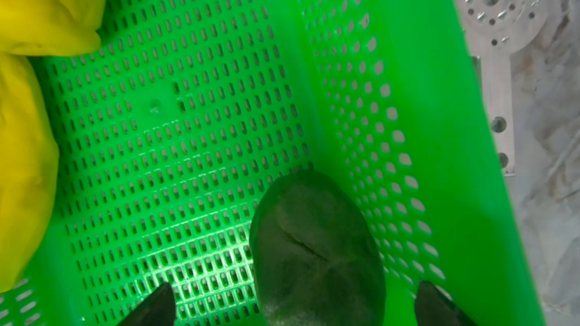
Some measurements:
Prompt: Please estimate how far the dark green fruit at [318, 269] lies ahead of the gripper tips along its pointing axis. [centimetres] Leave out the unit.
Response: 1.3

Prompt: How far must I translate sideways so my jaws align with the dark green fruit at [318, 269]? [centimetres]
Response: right: 0.8

